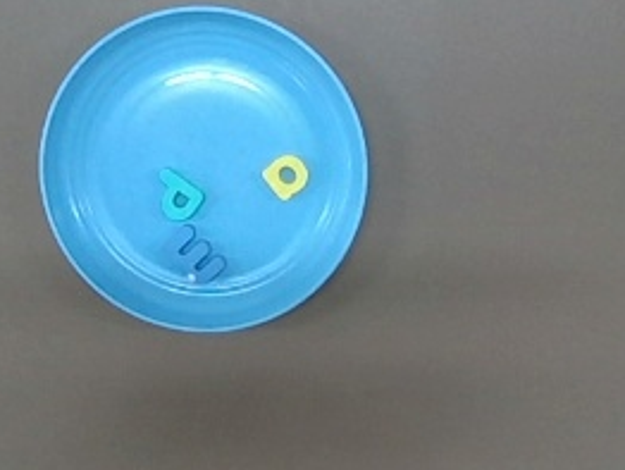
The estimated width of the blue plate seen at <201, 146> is 20 cm.
